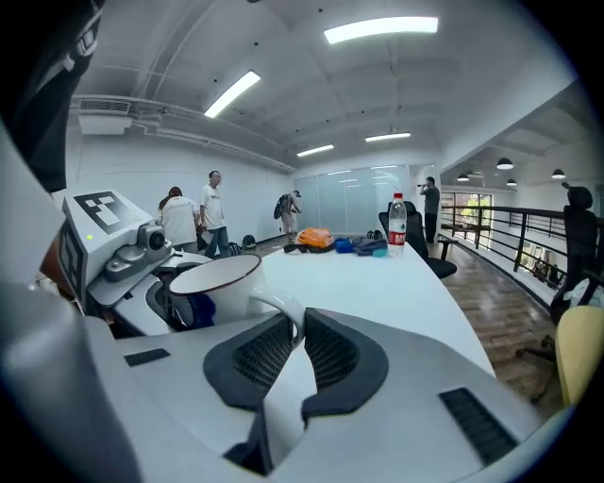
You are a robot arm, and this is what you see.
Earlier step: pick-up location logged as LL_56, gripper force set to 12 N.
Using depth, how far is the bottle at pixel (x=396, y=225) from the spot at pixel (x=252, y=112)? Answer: Looks like 4.43 m.
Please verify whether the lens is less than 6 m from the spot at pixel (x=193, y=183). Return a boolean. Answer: True
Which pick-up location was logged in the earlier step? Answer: LL_56
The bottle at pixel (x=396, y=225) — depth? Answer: Close to 0.45 m.
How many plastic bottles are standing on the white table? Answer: There is one plastic bottle on the table.
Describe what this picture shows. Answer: A gripper holds a white mug by its handle over a white table in a bright office-like room, with several people standing in the background.
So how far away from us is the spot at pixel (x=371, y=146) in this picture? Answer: It's 4.07 m away.
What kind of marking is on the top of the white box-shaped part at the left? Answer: A black and white square marker
